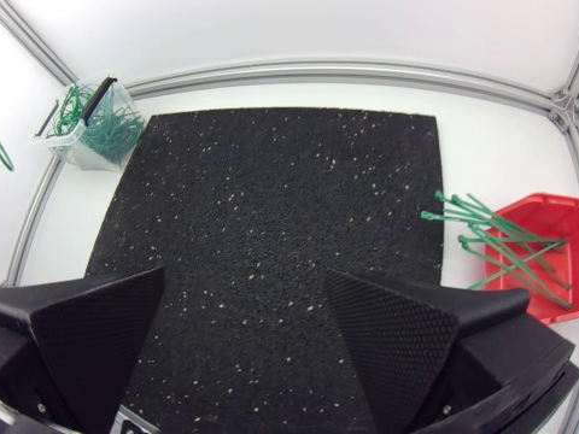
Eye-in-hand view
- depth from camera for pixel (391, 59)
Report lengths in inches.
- 17.3 in
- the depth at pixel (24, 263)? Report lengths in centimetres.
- 50.3 cm
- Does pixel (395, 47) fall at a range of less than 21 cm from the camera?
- no
